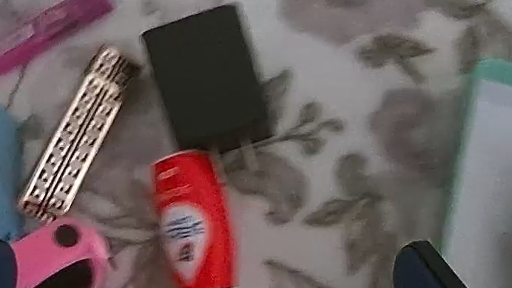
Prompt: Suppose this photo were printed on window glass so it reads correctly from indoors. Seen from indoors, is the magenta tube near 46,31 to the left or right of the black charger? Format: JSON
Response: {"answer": "left"}

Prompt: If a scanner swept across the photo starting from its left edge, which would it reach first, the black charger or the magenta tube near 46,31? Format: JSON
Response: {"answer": "the magenta tube"}

